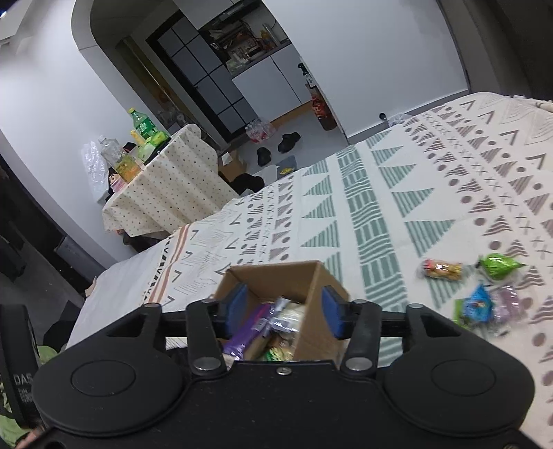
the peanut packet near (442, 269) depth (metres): 0.260
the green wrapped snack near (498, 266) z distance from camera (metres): 0.200
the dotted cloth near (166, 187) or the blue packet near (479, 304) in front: blue packet
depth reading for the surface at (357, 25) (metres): 1.029
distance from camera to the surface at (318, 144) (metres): 1.817
